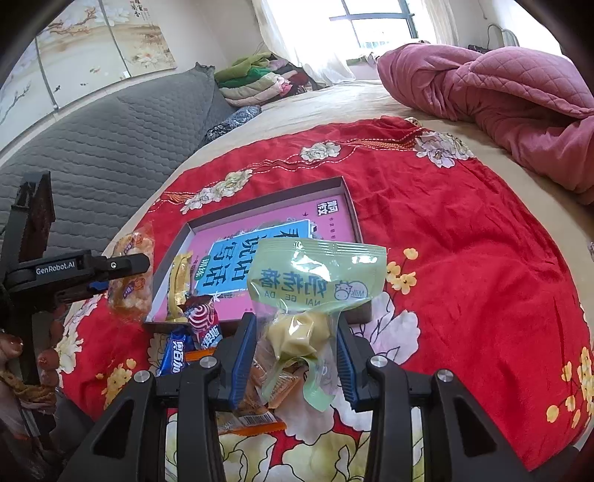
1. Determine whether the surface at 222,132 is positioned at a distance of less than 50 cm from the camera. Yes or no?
no
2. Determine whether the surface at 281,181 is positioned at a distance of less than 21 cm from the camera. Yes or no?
no
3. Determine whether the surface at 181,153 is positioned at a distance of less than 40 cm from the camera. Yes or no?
no
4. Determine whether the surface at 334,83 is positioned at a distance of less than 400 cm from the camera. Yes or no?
yes
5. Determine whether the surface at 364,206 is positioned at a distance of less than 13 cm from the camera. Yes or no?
no
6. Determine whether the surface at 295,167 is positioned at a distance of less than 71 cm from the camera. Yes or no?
yes
